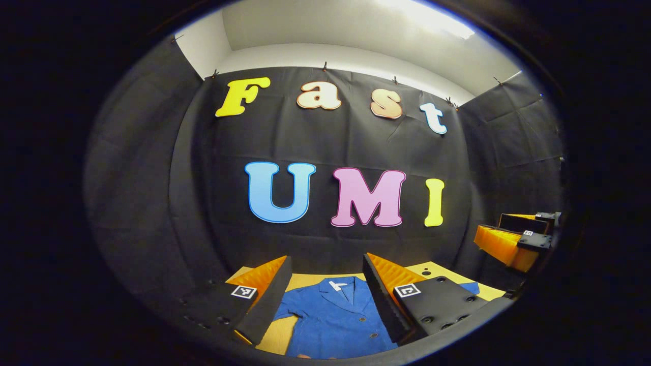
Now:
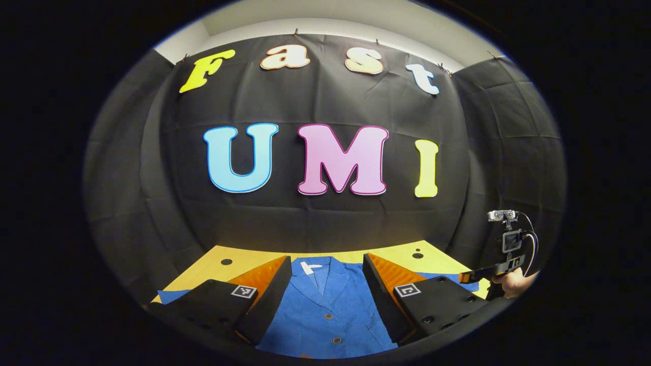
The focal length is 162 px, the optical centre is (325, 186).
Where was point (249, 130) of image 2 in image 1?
[290, 168]
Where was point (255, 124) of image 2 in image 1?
[295, 163]
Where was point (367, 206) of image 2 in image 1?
[386, 235]
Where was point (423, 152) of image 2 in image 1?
[432, 188]
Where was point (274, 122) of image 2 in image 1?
[312, 162]
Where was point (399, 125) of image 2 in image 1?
[413, 166]
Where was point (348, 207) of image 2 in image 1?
[370, 236]
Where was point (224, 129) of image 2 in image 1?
[266, 164]
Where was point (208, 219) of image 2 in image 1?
[240, 243]
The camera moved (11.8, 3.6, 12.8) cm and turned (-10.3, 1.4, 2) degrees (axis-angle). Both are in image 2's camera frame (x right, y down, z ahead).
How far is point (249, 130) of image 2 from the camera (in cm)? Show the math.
In image 1: (290, 168)
Lens distortion: too large to triangulate
Depth by eye ≈ 56.7 cm
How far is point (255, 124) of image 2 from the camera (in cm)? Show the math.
In image 1: (295, 163)
Lens distortion: too large to triangulate
Depth by eye ≈ 56.5 cm
